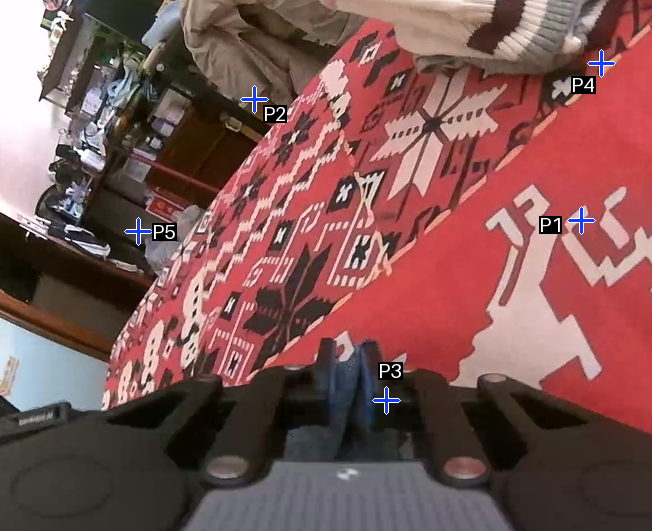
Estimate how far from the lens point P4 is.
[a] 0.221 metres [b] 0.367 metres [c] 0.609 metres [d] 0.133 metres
d
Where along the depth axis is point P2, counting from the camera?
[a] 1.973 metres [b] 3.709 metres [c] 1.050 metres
c
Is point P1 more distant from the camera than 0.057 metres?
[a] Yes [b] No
a
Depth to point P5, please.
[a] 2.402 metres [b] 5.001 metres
a
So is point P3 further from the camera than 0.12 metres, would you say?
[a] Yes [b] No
b
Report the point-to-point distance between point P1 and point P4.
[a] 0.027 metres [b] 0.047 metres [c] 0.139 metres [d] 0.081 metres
d
